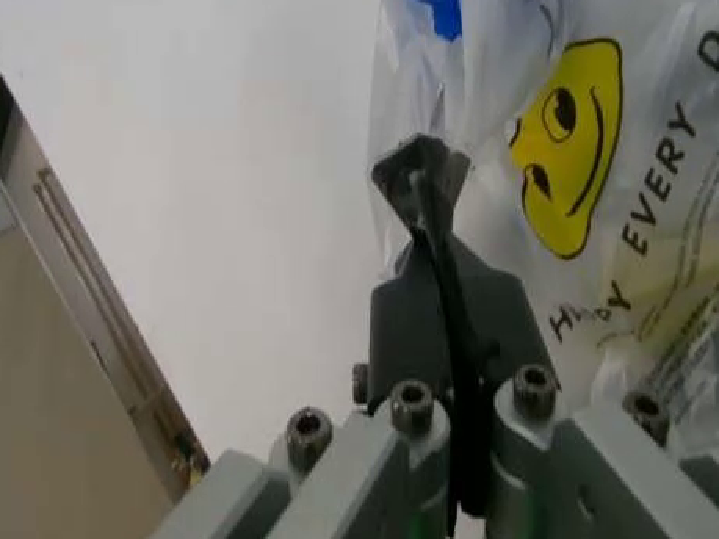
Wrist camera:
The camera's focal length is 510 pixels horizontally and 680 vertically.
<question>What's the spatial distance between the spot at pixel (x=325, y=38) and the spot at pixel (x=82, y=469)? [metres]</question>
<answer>About 1.78 m.</answer>
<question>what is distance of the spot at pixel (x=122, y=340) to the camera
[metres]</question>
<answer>Roughly 3.10 m.</answer>
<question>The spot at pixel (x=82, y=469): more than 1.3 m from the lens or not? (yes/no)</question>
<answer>yes</answer>
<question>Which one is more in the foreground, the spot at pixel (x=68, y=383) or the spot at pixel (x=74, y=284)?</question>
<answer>The spot at pixel (x=68, y=383), by the look of it.</answer>
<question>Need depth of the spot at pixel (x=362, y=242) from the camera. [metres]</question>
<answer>0.58 m from the camera.</answer>
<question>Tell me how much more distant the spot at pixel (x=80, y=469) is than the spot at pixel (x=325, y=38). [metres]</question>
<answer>1.32 m farther.</answer>
